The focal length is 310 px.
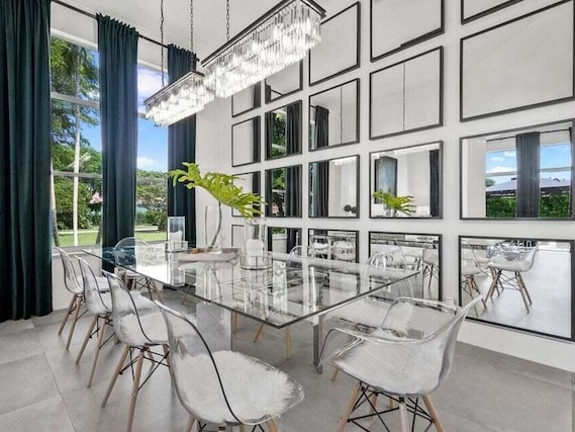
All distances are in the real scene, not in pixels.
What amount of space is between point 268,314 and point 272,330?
5.82 ft

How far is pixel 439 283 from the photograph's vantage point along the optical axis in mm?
2684

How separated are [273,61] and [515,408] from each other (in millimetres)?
2679

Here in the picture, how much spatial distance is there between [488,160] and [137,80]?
4058 mm

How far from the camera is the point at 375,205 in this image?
308 cm

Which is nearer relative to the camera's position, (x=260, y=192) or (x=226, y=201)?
(x=226, y=201)

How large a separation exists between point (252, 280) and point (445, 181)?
1884 millimetres

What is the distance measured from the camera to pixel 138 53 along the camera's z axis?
4.03 m

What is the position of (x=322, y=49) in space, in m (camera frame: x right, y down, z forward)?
(0.39, -1.86, 3.47)

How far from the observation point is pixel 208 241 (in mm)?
2876

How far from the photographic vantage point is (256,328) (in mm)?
2951

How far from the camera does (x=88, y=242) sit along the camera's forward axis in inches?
149

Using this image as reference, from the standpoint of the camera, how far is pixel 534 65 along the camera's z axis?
2.23m

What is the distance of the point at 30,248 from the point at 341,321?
319 centimetres

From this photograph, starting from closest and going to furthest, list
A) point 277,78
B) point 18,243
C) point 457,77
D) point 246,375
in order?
point 246,375, point 457,77, point 18,243, point 277,78

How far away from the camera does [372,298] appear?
7.54 ft

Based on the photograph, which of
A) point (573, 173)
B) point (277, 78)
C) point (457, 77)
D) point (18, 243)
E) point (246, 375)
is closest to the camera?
point (246, 375)

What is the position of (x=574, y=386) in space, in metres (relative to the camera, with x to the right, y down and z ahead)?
(1.78, 1.06, 1.95)

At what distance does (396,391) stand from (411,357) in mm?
203

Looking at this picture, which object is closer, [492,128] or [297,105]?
[492,128]

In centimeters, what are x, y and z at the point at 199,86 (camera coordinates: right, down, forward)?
(-80, -117, 281)

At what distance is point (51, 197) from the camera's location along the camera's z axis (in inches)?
136

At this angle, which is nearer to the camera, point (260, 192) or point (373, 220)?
point (373, 220)
